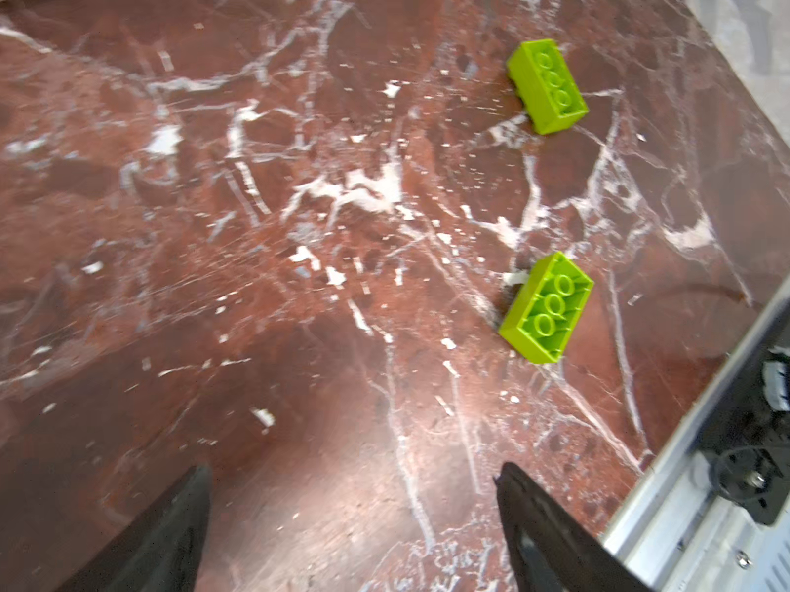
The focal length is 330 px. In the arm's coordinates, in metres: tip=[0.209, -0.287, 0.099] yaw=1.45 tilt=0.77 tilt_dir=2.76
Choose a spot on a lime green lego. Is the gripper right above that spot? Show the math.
Lime green lego: pixel (538, 70)
Where the gripper would land: (309, 442)
Offset right in the image ≈ 0.168 m
Offset up in the image ≈ 0.252 m
Image right, in the arm's axes = (cos(yaw), sin(yaw)) = (cos(1.45), sin(1.45)) = (0.121, 0.993)
Image up, in the arm's axes = (-sin(yaw), cos(yaw)) = (-0.993, 0.121)
Move = offset right * image right + offset up * image up = 0.168 * (0.121, 0.993) + 0.252 * (-0.993, 0.121) = (-0.230, 0.197) m
Target = tip + move = (0.209, -0.287) + (-0.230, 0.197) = (-0.021, -0.090) m
Distance to move = sqrt((-0.230)^2 + 0.197^2) = 0.303 m
Lined up (within 0.02 m)? 0.303 >= 0.02, so no
